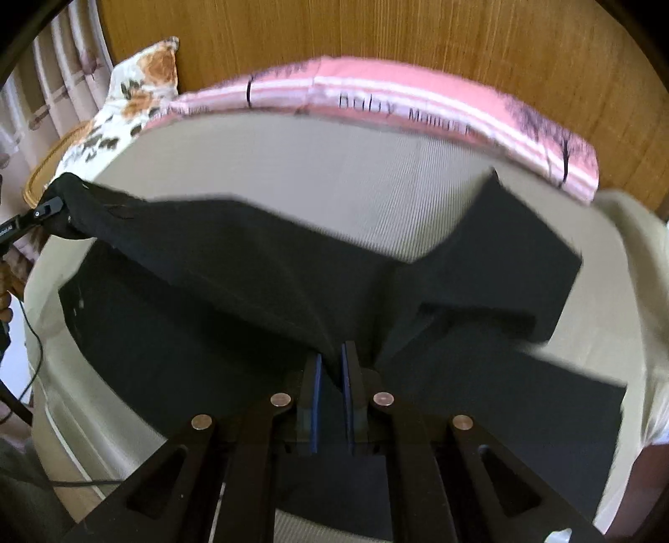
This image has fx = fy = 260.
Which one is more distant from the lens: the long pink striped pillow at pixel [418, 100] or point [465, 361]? long pink striped pillow at pixel [418, 100]
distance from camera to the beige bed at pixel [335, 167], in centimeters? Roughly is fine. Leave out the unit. 31
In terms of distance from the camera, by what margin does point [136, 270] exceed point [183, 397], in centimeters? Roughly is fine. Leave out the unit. 5
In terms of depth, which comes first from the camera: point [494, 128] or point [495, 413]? point [495, 413]
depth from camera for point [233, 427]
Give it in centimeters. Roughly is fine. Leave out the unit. 7
